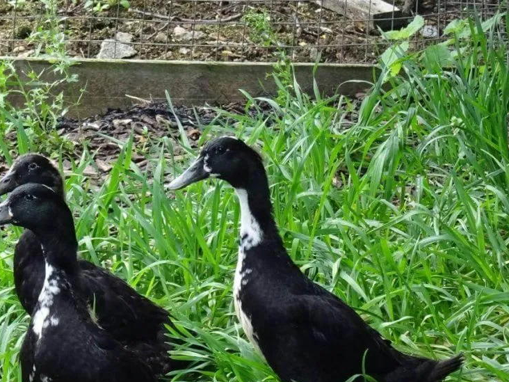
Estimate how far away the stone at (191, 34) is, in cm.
750.4
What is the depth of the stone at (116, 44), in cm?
724.6
